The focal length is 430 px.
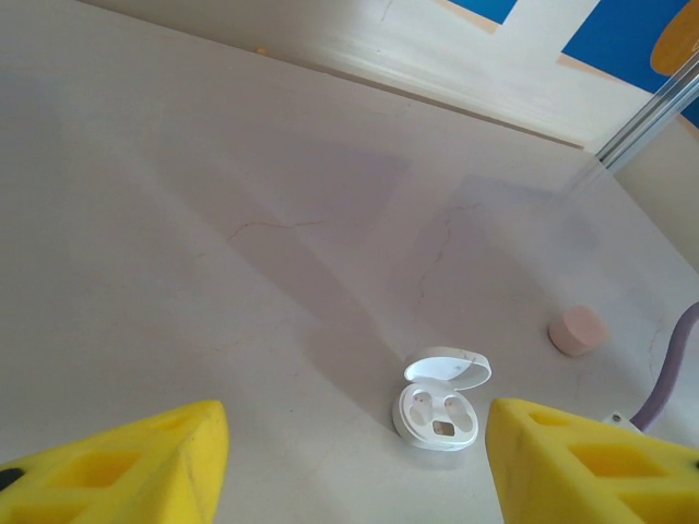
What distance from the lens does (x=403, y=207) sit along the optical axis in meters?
0.44

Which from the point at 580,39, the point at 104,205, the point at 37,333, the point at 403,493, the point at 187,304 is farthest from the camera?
the point at 580,39

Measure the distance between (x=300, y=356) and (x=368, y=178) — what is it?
23.0 centimetres

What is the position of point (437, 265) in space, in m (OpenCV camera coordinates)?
(0.082, 0.004, 0.404)

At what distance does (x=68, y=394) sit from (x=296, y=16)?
0.49 meters

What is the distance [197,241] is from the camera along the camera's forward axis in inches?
12.12

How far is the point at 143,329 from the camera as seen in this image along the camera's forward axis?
0.825ft

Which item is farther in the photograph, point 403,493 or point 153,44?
point 153,44

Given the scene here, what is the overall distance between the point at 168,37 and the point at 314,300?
35.6 cm

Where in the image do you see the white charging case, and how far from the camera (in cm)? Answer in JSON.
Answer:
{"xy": [439, 406], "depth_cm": 28.1}

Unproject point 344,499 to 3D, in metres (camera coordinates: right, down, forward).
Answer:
(-0.003, 0.132, 0.237)

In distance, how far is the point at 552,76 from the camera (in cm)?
68.9

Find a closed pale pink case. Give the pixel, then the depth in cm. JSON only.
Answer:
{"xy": [577, 329], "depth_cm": 38.9}

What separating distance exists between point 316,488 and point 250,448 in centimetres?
4.2

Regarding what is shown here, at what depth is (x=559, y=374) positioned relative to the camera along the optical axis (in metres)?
0.38

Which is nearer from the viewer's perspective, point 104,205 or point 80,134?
point 104,205

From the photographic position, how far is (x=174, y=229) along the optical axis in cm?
30.7

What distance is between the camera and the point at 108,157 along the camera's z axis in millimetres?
323

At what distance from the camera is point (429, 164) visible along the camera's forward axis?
1.718 ft

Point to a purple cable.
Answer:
[668, 377]
